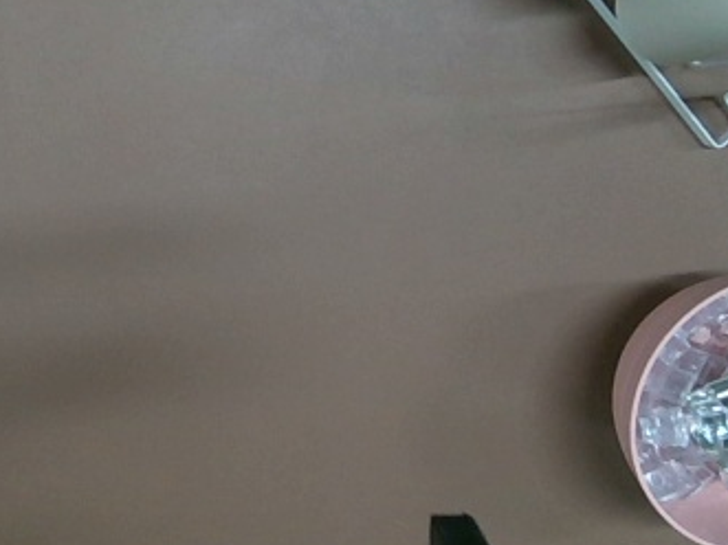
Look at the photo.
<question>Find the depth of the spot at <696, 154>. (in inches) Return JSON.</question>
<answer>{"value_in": 25.9}</answer>
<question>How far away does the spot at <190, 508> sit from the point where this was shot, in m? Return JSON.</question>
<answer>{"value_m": 0.646}</answer>
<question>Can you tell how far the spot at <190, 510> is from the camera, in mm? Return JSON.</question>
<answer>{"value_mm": 646}</answer>
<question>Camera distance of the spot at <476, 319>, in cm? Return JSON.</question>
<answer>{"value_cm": 65.5}</answer>
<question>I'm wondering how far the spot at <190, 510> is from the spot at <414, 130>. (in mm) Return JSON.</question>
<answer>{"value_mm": 331}</answer>
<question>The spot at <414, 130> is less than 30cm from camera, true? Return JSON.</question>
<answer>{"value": false}</answer>
